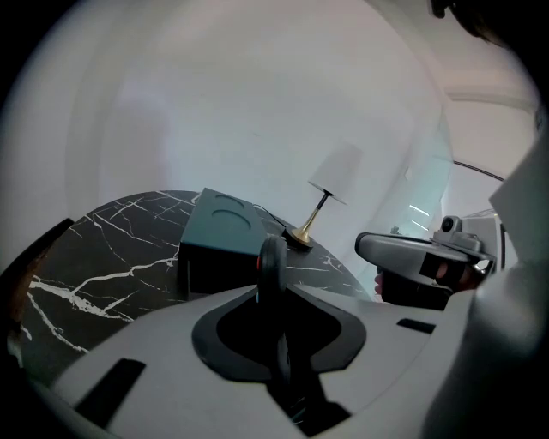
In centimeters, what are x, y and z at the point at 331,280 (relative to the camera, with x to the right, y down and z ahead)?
(17.4, 18.4, 35.4)

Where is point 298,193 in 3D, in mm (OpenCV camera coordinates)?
(117, -133, 625)

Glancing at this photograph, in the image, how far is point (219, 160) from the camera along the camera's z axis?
1.621 ft

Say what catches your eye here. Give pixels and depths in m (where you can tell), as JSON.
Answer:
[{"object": "thin black remote control", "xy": [273, 258]}, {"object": "container", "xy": [224, 244], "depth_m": 0.176}]

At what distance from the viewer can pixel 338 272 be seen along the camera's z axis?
1.404 feet

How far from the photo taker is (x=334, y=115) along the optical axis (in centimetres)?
47.4

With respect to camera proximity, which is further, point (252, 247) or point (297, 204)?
point (297, 204)

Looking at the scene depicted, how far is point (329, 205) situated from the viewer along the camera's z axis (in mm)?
688

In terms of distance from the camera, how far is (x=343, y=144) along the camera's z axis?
0.345 m

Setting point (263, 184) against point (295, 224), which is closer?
point (263, 184)

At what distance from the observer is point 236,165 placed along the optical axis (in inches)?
20.42

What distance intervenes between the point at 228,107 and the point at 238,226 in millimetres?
501

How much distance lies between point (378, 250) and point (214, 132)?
614 mm

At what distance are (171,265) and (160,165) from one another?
1.761 ft

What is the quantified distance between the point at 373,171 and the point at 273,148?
614mm

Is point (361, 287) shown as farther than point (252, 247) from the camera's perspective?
Yes

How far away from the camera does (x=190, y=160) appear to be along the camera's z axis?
466 millimetres

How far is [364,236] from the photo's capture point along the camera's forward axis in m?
0.112
